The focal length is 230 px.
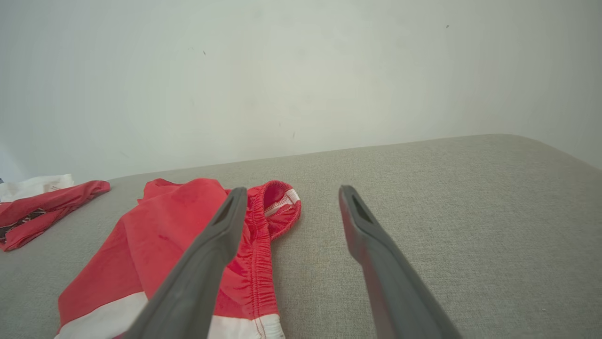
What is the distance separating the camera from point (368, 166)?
14.79 inches

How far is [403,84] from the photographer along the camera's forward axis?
21.55 inches

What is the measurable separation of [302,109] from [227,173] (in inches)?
10.93

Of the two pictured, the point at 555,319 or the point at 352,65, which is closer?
the point at 555,319

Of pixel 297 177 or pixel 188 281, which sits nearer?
pixel 188 281

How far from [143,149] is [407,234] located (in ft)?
2.677

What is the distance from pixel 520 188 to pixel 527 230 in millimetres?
82

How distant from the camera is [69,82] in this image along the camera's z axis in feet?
2.154

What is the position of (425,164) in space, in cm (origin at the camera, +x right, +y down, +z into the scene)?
(19.2, -3.5, 35.6)

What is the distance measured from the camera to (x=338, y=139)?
0.631 metres

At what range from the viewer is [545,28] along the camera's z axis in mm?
455

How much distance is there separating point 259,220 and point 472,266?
0.203 meters

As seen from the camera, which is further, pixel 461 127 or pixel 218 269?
pixel 461 127

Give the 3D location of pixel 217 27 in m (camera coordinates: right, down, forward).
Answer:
(-0.206, -0.385, 0.543)

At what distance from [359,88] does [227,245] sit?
0.574 metres

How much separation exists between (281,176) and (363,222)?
317 millimetres

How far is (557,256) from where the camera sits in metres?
0.189

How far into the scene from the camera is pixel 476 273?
191 mm

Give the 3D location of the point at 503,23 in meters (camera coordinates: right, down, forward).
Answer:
(0.427, -0.347, 0.464)

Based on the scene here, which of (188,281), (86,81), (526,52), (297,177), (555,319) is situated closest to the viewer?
(188,281)

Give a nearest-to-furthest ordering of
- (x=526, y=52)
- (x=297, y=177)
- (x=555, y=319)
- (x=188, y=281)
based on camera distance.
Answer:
(x=188, y=281) < (x=555, y=319) < (x=297, y=177) < (x=526, y=52)

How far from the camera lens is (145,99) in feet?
2.139

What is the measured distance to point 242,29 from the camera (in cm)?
53.9
